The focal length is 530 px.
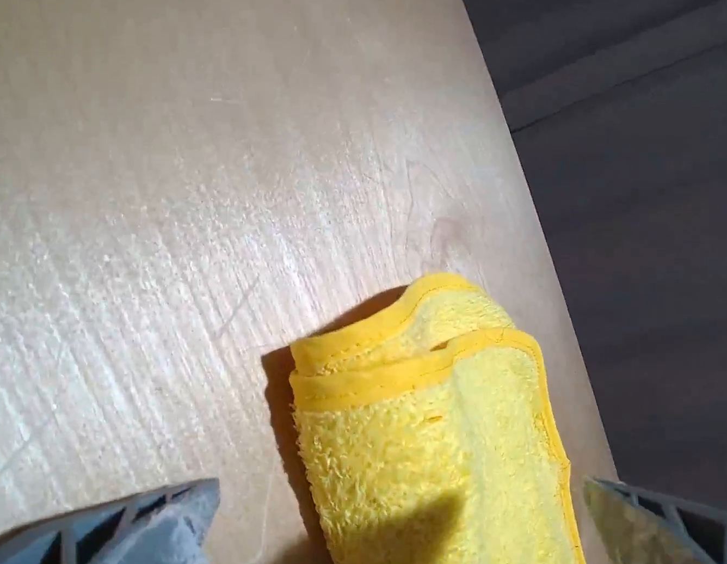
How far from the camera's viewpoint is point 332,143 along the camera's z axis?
0.20 m

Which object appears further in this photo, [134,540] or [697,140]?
[697,140]

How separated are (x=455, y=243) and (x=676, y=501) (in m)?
0.20

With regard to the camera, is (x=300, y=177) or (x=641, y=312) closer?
(x=300, y=177)

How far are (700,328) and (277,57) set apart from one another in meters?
0.89

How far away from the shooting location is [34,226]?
0.11 m

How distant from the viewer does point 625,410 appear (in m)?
0.91

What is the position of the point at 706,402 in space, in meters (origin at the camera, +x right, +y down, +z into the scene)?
(0.597, 0.202, 0.834)

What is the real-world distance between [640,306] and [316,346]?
2.915ft

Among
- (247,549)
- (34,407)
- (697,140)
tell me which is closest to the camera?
(34,407)

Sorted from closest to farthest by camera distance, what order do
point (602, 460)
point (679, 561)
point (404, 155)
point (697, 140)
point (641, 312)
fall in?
point (679, 561), point (404, 155), point (602, 460), point (697, 140), point (641, 312)

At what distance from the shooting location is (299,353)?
0.445 ft

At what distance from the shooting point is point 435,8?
34.3 cm

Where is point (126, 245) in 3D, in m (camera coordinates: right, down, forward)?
(-0.055, -0.009, 0.123)

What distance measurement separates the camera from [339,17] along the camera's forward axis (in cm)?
23.4

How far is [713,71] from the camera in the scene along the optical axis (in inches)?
29.73

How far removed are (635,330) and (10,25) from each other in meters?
0.96

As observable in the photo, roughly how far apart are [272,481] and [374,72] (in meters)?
0.19

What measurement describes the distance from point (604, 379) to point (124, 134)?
3.156ft

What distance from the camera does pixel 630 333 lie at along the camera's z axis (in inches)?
34.96

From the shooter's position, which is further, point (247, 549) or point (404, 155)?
point (404, 155)

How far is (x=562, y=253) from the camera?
3.052 feet

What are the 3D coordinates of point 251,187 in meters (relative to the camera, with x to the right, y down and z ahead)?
(-0.034, -0.029, 0.162)
